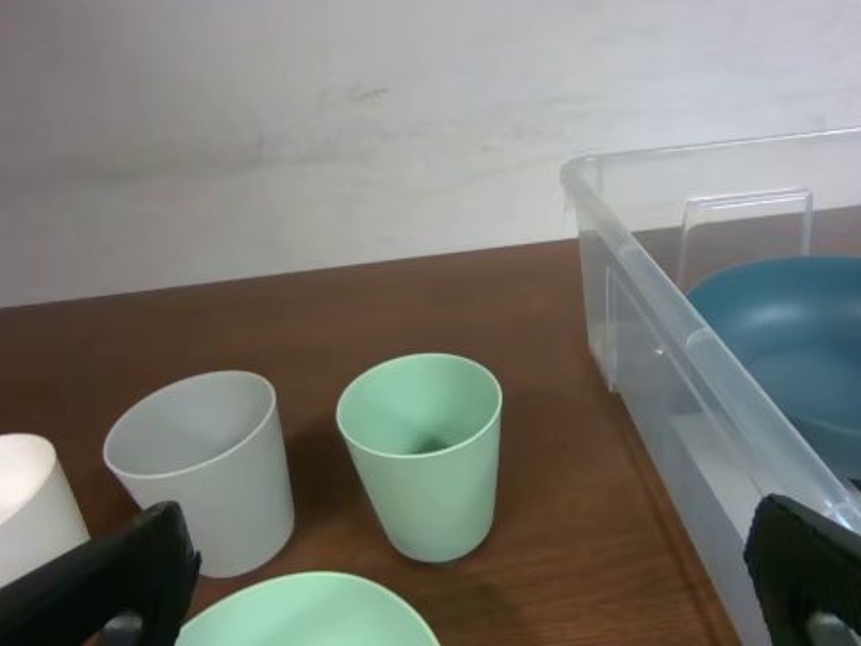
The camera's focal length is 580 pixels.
**With x increasing rightward in the image, would sorting the list [the white cup at (194, 445), the mint-green cup at (422, 404)] by ascending x leave it unchanged?**
yes

**Going sideways from the right border of the picture to the mint-green cup at (422, 404), would the path cross the white cup at (194, 445)'s horizontal position?**
no

